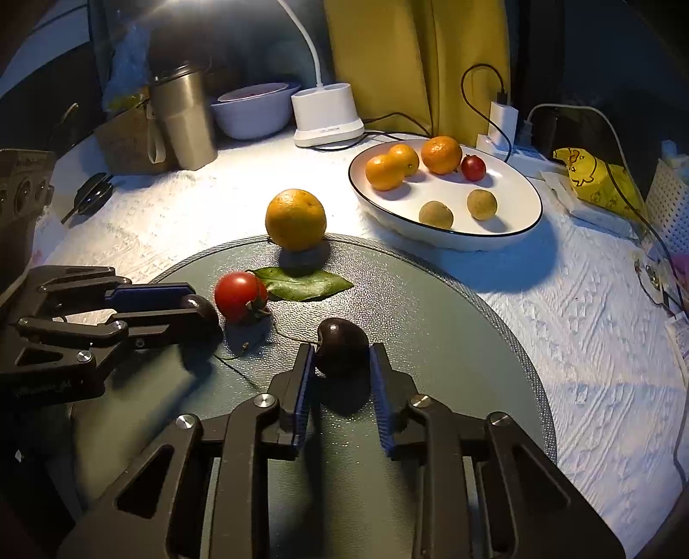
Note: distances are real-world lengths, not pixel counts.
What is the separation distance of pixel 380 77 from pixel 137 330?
0.418m

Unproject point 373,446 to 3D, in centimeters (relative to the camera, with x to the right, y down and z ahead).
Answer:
(1.5, 7.6, 10.4)

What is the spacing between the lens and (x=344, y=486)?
0.092 metres

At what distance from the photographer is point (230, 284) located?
0.461 feet

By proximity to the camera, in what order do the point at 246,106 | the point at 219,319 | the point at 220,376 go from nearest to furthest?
the point at 220,376 < the point at 219,319 < the point at 246,106

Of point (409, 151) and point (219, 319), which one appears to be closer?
point (219, 319)

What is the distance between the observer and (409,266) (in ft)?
0.575

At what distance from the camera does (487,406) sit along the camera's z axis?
4.27 inches

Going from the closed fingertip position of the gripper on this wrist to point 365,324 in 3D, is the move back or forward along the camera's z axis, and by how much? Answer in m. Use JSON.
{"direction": "forward", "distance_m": 0.019}

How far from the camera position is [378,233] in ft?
0.670

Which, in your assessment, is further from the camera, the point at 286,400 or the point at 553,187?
the point at 553,187

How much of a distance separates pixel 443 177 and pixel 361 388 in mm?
226

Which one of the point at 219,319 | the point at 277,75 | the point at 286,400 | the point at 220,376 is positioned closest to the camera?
the point at 286,400

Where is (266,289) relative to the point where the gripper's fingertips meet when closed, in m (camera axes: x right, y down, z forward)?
(-0.044, -0.032, 0.021)

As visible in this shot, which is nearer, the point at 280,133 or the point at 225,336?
the point at 225,336

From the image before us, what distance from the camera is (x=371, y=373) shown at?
11.0 cm

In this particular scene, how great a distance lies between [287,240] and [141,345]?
4.40 inches

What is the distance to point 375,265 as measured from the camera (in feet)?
0.585

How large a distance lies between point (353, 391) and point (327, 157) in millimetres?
286

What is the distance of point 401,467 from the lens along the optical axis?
96 millimetres

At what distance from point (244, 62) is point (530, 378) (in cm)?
62.6

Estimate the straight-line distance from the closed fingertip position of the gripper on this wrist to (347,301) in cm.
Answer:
3.9

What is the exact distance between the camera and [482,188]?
234 mm

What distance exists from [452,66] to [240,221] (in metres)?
0.342

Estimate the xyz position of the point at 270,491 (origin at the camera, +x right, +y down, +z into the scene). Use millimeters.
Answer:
(-32, 97, 90)

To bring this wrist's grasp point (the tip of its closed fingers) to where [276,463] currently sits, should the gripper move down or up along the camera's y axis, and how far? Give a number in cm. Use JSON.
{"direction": "down", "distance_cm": 4.9}

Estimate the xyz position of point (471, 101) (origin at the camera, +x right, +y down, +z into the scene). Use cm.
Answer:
(18.2, -25.2, 27.4)
